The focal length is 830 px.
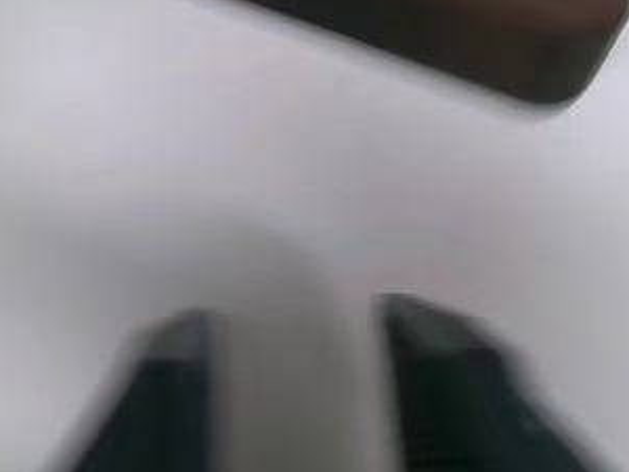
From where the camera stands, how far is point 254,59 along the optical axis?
140 mm

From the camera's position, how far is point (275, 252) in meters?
0.119

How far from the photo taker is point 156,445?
0.226ft

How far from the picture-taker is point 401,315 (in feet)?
0.286

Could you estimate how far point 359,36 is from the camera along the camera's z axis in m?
0.148

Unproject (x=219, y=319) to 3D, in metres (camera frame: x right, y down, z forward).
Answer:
(-0.013, 0.011, 0.110)

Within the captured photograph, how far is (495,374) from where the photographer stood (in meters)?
0.078

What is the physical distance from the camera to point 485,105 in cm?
13.9

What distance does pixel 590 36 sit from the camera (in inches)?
5.67

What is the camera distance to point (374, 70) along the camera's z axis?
0.461ft
